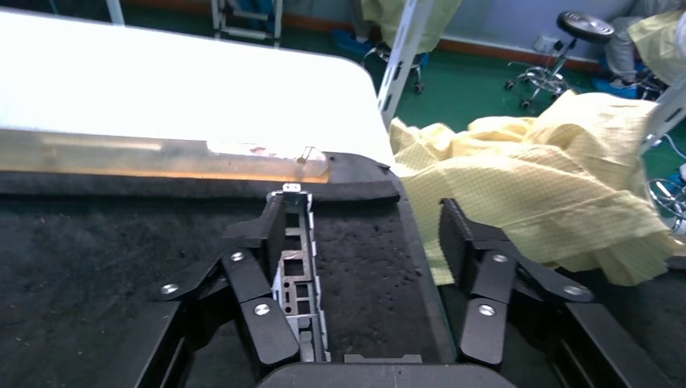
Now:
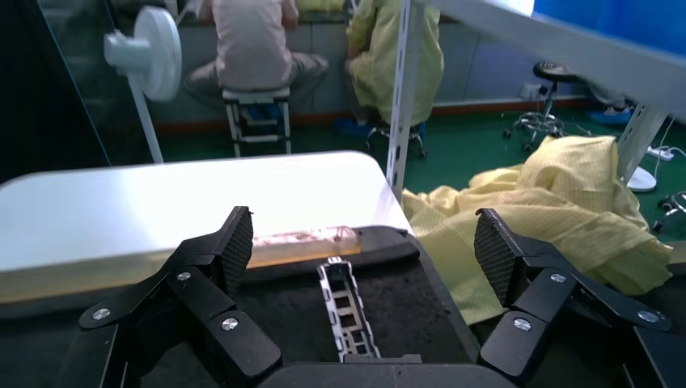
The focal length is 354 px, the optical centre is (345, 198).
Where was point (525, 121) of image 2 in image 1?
[531, 75]
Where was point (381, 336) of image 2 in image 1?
[332, 293]
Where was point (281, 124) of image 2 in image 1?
[271, 20]
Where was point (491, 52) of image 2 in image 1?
out of view
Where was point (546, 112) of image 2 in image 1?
[555, 70]
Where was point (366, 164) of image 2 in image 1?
[359, 77]
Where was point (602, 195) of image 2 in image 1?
[621, 169]
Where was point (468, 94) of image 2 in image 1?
[481, 32]
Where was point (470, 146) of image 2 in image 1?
[468, 90]
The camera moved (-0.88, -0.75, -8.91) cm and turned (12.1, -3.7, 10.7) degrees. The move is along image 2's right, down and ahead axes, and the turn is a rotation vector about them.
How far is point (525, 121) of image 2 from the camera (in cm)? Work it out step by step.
Match in image 1: (531, 75)
Lens distortion: small
Corrected for the turn = (531, 75) rotated by (-12.1, 3.7, -10.7) degrees = (530, 118)
Disparity in x = 530 - 525 = 5 px, too small to triangulate
Depth by eye ~ 254.4 cm
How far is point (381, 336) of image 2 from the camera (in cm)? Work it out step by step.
Match in image 1: (332, 293)
Lens distortion: small
Corrected for the turn = (332, 293) rotated by (-12.1, 3.7, -10.7) degrees = (382, 378)
Disparity in y = 378 - 336 = 42 px
Pixels from centre = 378 - 198 = 180 px
Depth = (focal length * move down - pixels from centre * move ahead) / disparity = (354 * (-0.75) - 180 * (-8.91)) / 42 = (-265.5 - (-1603.8)) / 42 = 1338.3 / 42 = 31.9 cm
